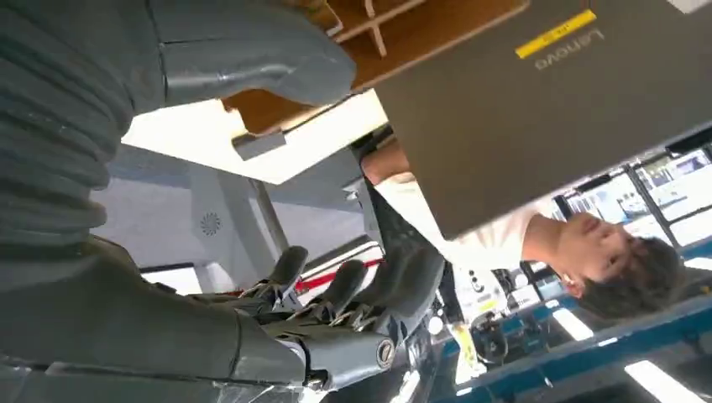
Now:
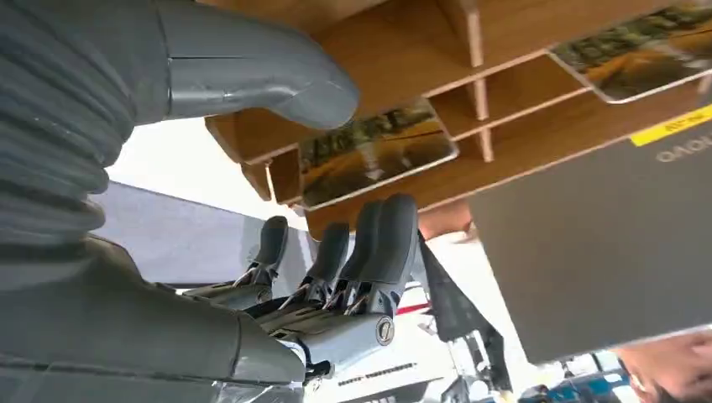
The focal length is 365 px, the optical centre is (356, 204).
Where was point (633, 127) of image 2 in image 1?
[484, 21]
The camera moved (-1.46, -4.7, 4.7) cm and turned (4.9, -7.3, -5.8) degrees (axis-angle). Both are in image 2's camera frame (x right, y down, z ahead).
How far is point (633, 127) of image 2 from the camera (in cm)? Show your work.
Same point in image 1: (484, 21)
Lens distortion: small
With the camera's turn undone = (484, 21) rotated by (-4.9, 7.3, 5.8) degrees = (550, 66)
Disparity in x = 550 − 633 = -83 px
Pixels from centre = 550 − 356 = 194 px
Depth = (focal length × move right − pixels from centre × move ahead) / disparity = (365 × (-1.46) − 194 × 4.7) / (-83) = (-532.9 − 911.8) / (-83) = -1444.7 / (-83) = 17.4 cm
